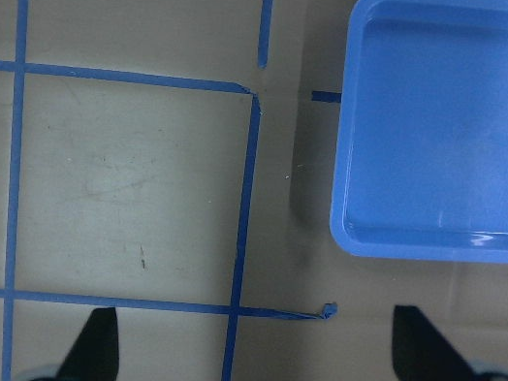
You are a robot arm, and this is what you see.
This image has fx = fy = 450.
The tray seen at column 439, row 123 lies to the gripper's right.
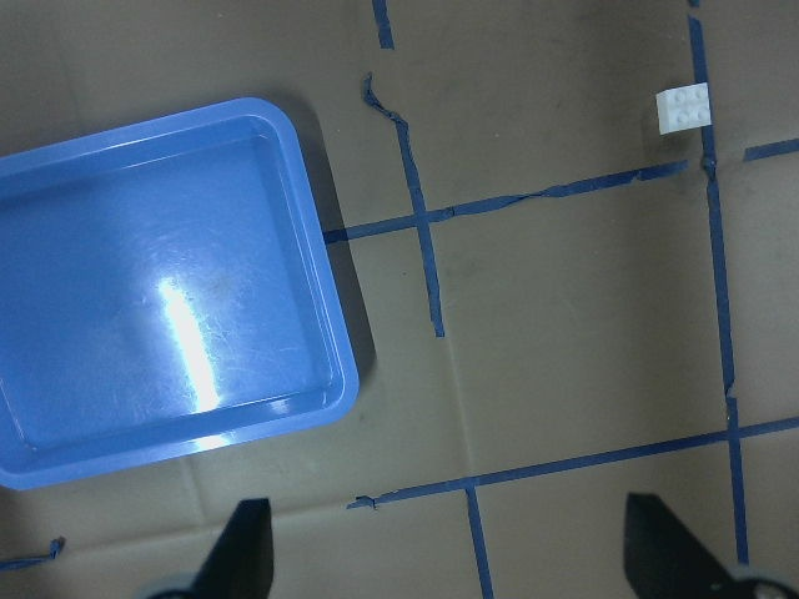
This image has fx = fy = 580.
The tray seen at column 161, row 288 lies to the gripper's left.
